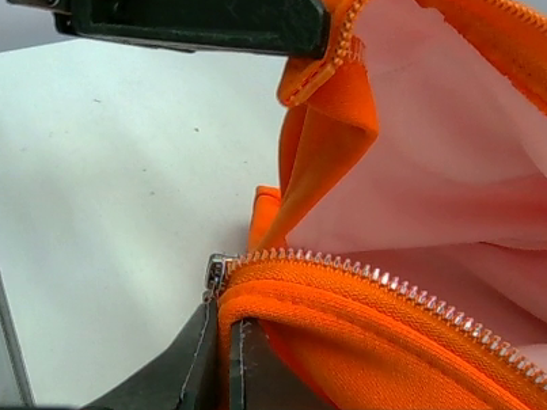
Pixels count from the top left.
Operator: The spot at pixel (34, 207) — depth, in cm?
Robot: ~43.7 cm
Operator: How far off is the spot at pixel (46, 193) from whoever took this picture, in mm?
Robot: ~452 mm
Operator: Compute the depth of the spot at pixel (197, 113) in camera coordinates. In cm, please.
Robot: ~56.2 cm
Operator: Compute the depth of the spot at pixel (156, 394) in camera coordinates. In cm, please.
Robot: ~8.0 cm
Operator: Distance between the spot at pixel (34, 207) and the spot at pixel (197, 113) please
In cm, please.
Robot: ~19.8 cm
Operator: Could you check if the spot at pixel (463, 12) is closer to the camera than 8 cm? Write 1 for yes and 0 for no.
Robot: 0
